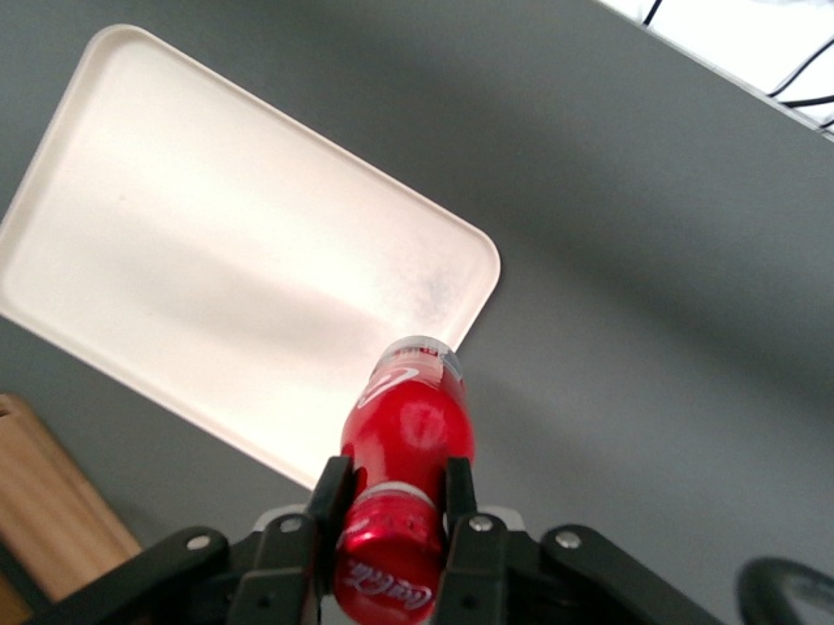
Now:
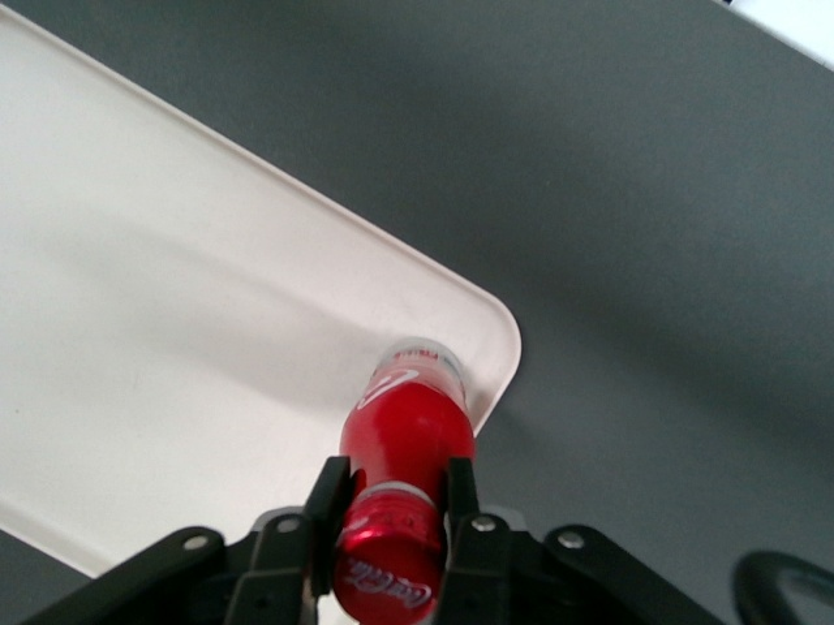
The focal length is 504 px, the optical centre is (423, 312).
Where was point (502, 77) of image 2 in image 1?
[487, 76]
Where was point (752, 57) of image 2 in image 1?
[664, 62]
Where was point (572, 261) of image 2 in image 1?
[536, 207]
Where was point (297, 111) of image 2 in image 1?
[343, 100]
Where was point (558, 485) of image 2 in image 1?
[526, 368]
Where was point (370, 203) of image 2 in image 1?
[394, 166]
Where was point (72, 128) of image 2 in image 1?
[185, 113]
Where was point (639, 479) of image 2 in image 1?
[584, 364]
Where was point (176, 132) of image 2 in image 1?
[258, 115]
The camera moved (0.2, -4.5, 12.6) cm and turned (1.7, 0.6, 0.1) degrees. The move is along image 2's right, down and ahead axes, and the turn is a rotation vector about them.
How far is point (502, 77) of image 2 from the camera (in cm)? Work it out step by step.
Same point in image 1: (487, 76)
Lens distortion: small
Without the rotation = (487, 76) rotated by (-1.7, -0.6, -0.1) degrees = (480, 94)
Shift in x = 480 - 502 = -22 px
Pixels from centre = 480 - 423 = 57 px
Depth = (focal length * move right - pixels from centre * move ahead) / shift = (504 * 0.2 - 57 * 12.6) / (-22) = (100.8 - 718.2) / (-22) = -617.4 / (-22) = 28.1 cm
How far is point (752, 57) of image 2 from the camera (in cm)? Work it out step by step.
Same point in image 1: (664, 62)
Lens distortion: small
Without the rotation = (664, 62) rotated by (-1.7, -0.6, -0.1) degrees = (654, 81)
Shift in x = 654 - 752 = -98 px
Pixels from centre = 654 - 423 = 231 px
Depth = (focal length * move right - pixels from centre * move ahead) / shift = (504 * 0.2 - 231 * 12.6) / (-98) = (100.8 - 2910.6) / (-98) = -2809.8 / (-98) = 28.7 cm
